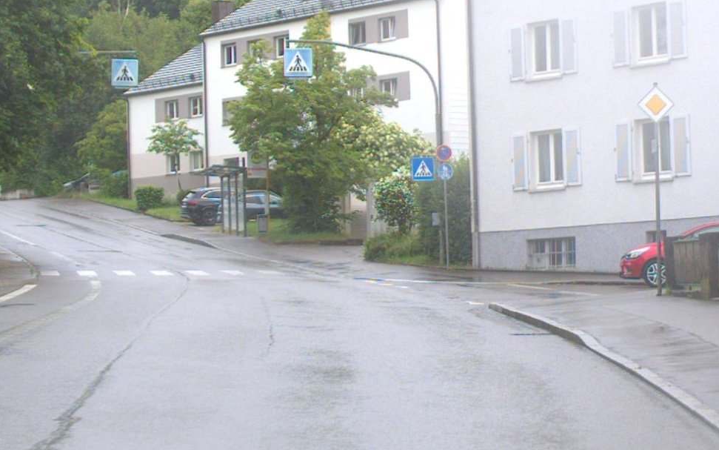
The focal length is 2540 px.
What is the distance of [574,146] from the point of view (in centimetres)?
6337

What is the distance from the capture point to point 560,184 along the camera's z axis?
6357 centimetres

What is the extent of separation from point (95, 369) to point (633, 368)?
4.88 meters

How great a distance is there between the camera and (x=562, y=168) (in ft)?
209

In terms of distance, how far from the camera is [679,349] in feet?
79.5

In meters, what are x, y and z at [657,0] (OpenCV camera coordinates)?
(7.19, -5.38, 60.91)

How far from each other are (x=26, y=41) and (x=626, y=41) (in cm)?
1584

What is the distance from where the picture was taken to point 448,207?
68.3 meters

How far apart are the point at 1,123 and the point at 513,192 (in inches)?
622

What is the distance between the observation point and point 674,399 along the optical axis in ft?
63.4

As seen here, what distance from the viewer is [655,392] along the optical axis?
65.3 ft

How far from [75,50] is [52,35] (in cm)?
151

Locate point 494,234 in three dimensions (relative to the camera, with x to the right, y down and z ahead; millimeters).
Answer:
(3495, 254, 65723)

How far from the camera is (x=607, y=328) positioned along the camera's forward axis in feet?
93.4

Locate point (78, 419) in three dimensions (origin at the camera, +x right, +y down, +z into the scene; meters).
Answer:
(-1.99, 1.36, 18.01)

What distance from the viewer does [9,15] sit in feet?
217
